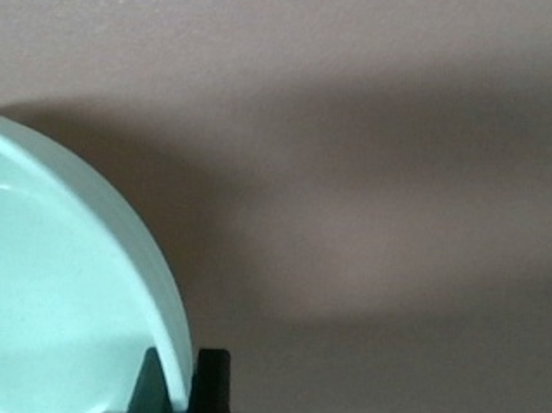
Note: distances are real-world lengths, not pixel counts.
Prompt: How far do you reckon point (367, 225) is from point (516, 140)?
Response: 1.7 inches.

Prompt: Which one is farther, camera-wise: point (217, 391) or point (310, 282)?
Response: Point (310, 282).

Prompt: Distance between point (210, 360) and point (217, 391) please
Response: 0.5 inches.

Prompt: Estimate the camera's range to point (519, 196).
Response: 7.0 inches.

